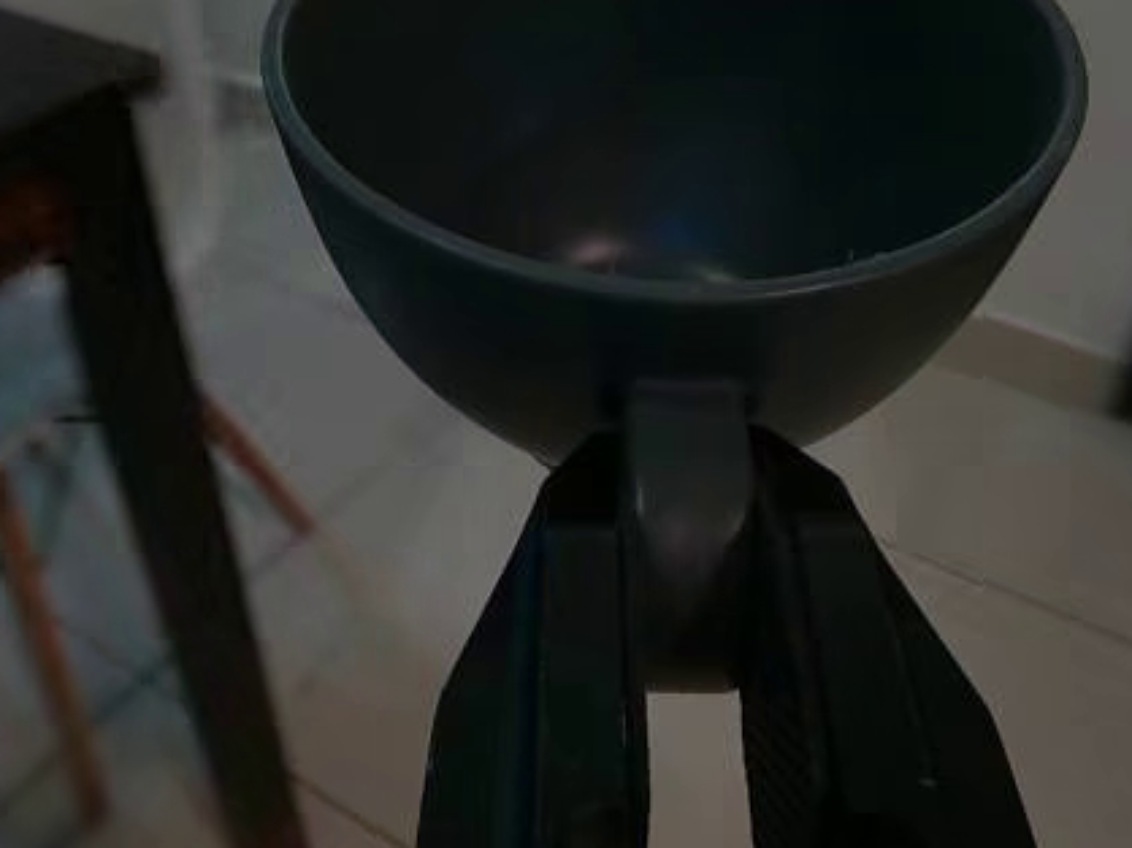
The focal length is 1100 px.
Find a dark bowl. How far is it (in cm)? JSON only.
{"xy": [632, 120], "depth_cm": 17.4}
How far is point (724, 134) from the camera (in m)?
0.170
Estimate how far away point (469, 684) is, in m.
0.076
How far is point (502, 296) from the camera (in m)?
0.095
